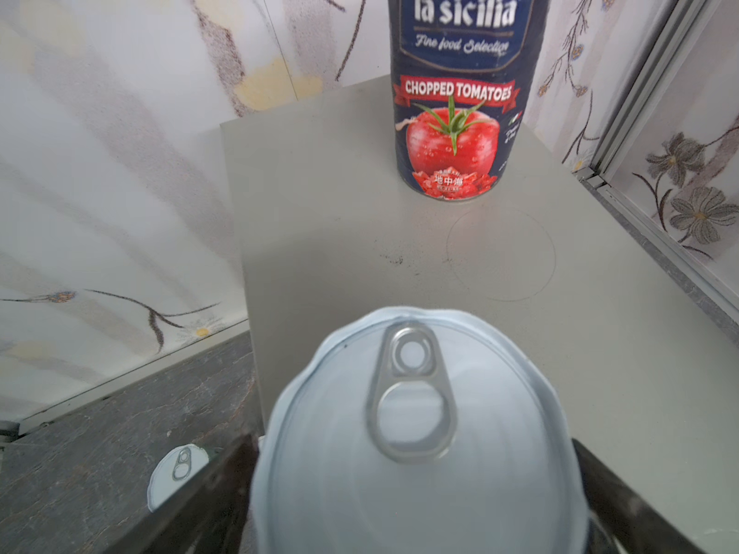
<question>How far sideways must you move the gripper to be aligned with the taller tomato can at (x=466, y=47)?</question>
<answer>Approximately 2.6 centimetres to the right.</answer>
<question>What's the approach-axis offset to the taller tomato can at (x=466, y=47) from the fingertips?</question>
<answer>Approximately 8.7 centimetres.</answer>
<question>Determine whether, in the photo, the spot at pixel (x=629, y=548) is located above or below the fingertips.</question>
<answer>In the photo, the spot at pixel (x=629, y=548) is below the fingertips.</answer>
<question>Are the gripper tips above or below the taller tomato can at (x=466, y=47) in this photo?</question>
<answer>The gripper tips appear below the taller tomato can at (x=466, y=47) in the photo.</answer>
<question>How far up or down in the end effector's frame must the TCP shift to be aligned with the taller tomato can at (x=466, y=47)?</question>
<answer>It's 10.8 centimetres up in the gripper's frame.</answer>
